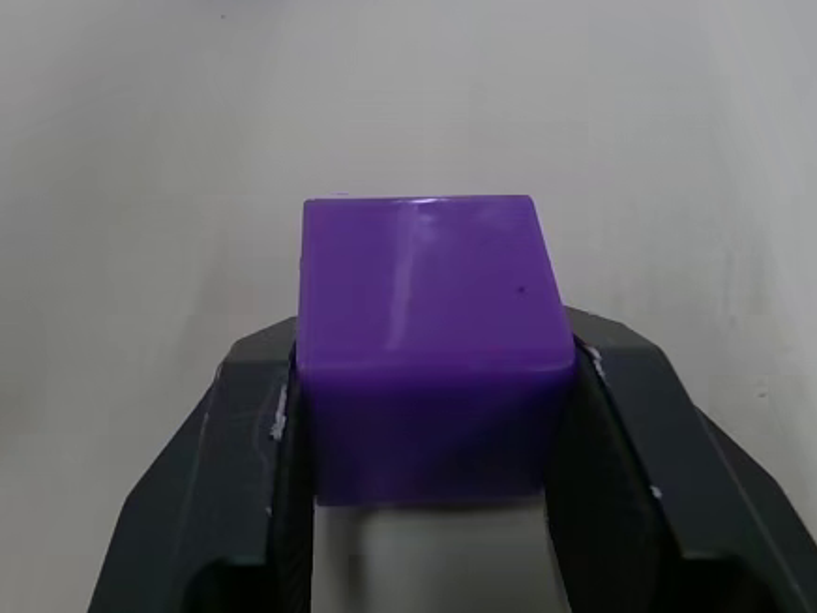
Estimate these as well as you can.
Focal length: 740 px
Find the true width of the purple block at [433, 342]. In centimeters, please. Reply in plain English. The real width of the purple block at [433, 342] is roughly 2.9 centimeters.
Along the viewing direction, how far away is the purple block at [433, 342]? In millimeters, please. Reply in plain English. The purple block at [433, 342] lies at roughly 78 millimeters from the camera.
